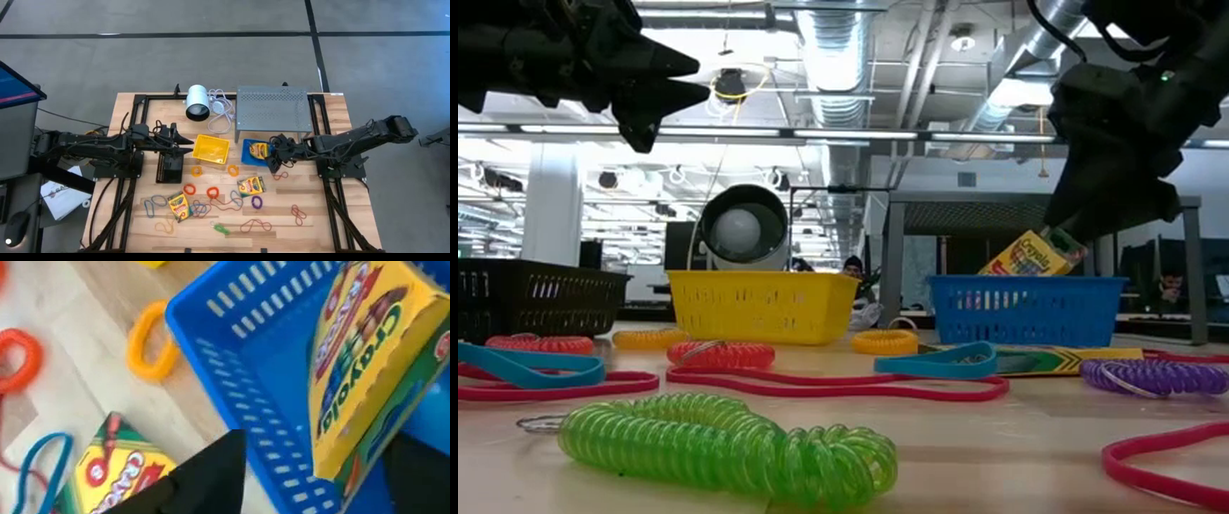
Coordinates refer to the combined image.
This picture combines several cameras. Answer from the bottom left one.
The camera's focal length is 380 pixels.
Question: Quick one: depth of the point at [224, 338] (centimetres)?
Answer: 21.6

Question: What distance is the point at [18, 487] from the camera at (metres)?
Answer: 0.279

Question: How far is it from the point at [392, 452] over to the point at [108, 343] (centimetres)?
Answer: 23.6

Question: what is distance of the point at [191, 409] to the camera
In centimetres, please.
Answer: 24.1

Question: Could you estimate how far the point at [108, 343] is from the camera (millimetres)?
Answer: 286

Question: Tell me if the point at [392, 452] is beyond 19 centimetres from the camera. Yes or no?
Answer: No.

